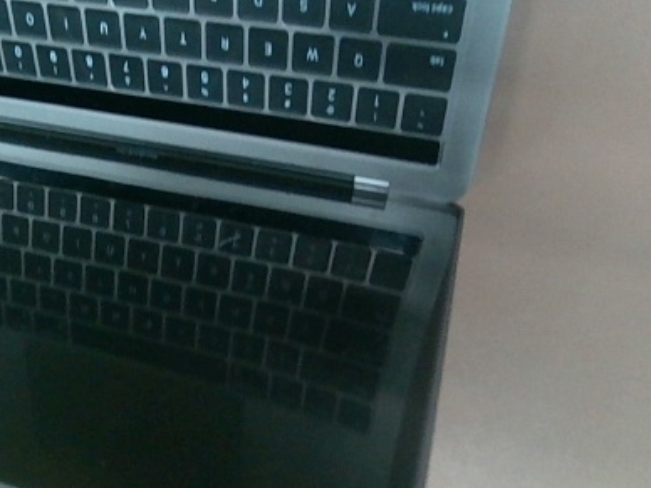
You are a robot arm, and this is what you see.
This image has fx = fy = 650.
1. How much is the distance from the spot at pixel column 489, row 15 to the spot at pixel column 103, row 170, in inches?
6.7 in
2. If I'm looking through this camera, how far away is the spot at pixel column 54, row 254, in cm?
20.9 cm
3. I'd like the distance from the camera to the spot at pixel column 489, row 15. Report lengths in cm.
24.3 cm
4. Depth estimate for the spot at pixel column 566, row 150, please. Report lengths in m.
0.267 m
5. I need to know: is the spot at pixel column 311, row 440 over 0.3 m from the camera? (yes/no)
no
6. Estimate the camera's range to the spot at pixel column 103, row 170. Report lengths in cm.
28.5 cm
